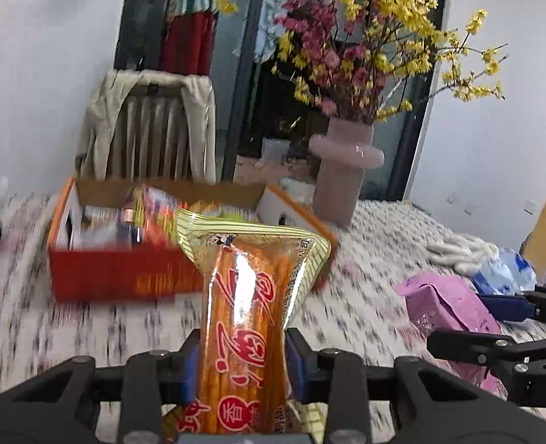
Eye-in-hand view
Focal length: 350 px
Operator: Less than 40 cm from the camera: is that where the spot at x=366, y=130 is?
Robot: no
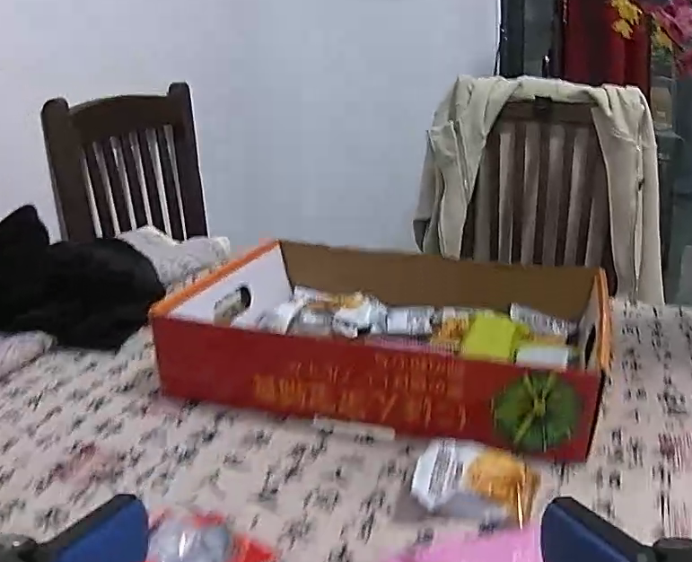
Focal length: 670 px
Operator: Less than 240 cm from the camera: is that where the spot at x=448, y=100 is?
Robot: yes
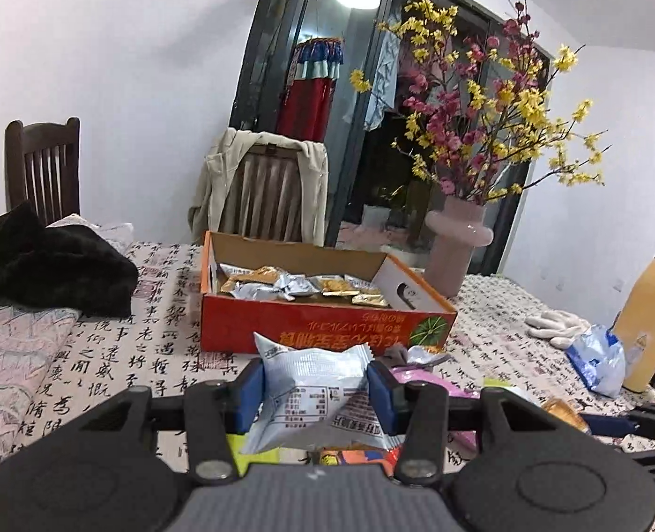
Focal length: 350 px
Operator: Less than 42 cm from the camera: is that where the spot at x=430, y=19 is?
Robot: no
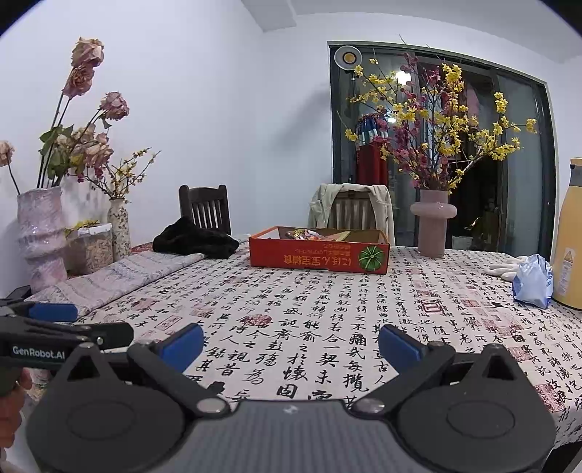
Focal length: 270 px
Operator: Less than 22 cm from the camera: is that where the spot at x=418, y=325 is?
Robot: no
